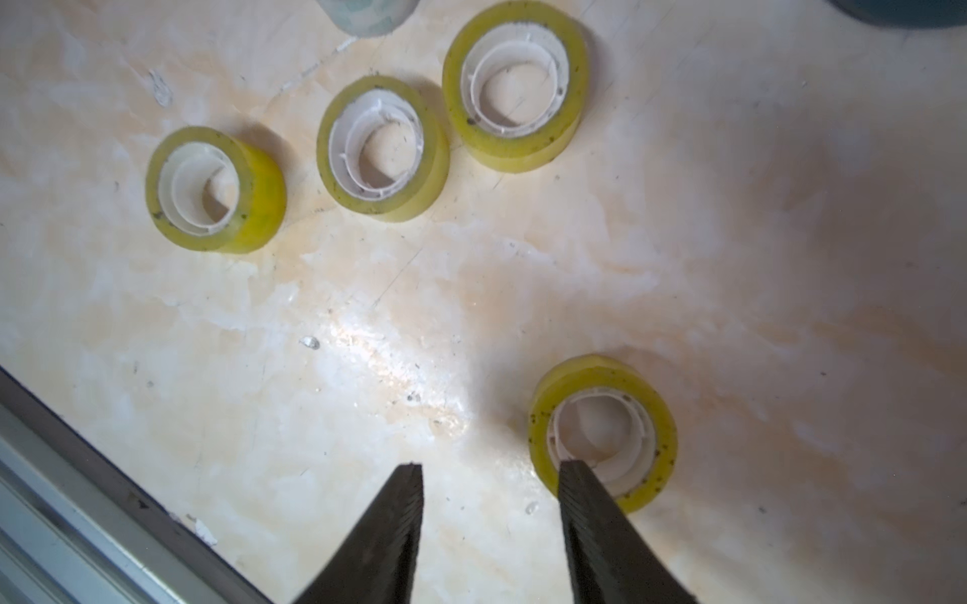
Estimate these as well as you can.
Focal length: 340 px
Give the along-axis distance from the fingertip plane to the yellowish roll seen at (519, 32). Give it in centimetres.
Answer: about 8.0 cm
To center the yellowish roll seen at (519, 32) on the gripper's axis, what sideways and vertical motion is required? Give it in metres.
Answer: right by 0.011 m and up by 0.112 m
